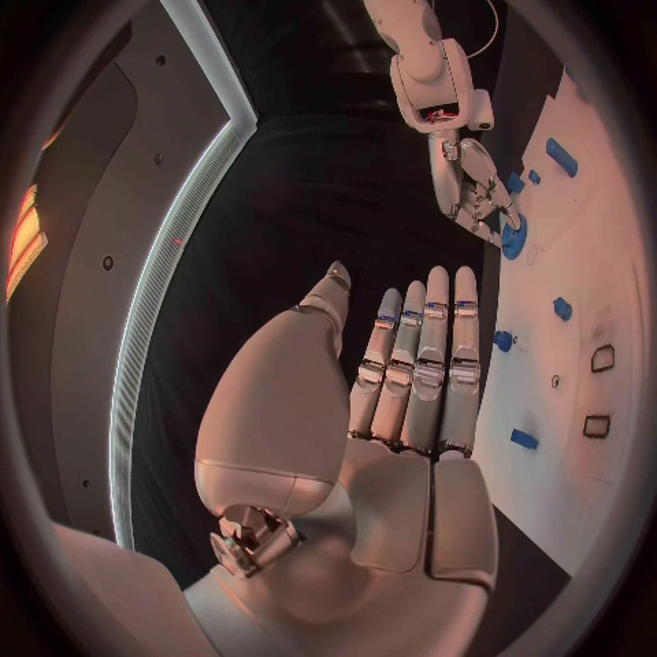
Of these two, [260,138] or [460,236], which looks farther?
[260,138]

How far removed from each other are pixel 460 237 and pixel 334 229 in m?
0.489

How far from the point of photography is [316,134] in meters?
0.924

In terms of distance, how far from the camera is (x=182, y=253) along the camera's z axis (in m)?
0.986

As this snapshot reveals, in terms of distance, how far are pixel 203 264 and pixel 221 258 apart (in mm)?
149

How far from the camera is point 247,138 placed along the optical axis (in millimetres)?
1150

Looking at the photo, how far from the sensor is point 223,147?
1.025 meters

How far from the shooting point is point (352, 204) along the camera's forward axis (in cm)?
71.5

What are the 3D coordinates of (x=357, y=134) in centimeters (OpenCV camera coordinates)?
(14.9, -88.1, 83.4)

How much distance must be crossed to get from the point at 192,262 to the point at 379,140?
1212mm

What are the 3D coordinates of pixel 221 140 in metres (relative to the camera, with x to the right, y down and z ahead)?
(-0.844, -1.153, 0.991)

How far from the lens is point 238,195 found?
3.126 feet

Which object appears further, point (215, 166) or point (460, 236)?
point (215, 166)

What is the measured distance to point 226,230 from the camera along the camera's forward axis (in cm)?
89.1

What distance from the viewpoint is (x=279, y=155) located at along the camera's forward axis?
955 millimetres

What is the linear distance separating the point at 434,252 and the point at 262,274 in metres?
0.676

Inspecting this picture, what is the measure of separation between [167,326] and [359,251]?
1117 mm

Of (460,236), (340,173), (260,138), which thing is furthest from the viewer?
(260,138)

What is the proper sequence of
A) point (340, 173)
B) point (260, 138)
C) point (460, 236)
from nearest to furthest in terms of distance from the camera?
point (460, 236)
point (340, 173)
point (260, 138)

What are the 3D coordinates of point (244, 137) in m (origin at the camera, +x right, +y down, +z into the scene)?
(-0.719, -1.262, 1.126)

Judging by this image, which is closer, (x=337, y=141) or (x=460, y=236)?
(x=460, y=236)

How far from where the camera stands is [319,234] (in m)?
0.717

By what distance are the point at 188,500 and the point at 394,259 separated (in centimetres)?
124.6
